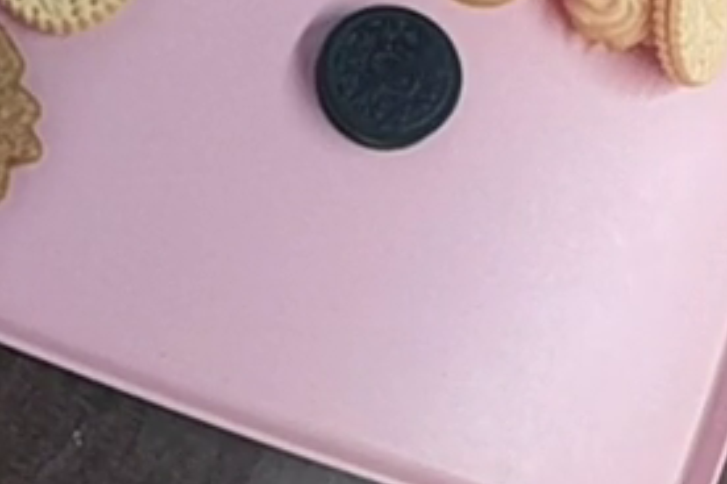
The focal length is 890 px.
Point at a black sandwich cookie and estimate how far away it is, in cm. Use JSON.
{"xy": [385, 72], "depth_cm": 27.0}
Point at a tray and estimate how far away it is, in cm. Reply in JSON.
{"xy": [504, 319], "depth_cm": 28.9}
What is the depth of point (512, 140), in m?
0.29
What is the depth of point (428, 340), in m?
0.28
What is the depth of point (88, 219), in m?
0.27
